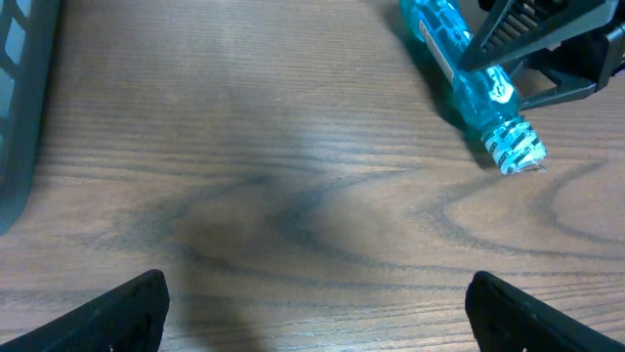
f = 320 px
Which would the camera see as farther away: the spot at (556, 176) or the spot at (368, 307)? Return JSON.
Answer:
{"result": "spot at (556, 176)"}
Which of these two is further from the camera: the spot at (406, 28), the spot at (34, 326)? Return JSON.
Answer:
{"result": "spot at (406, 28)"}
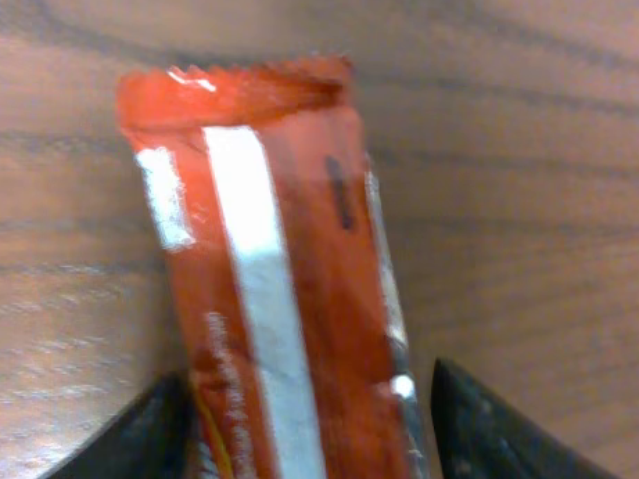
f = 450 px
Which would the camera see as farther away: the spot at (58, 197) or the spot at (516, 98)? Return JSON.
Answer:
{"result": "spot at (516, 98)"}
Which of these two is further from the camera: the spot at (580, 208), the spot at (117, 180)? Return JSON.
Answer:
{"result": "spot at (580, 208)"}
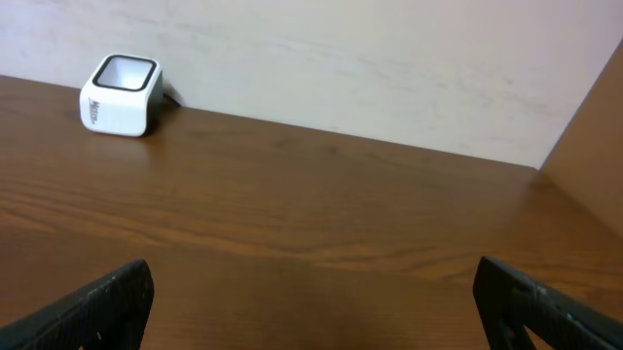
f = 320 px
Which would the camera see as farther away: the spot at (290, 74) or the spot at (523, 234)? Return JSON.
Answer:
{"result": "spot at (290, 74)"}
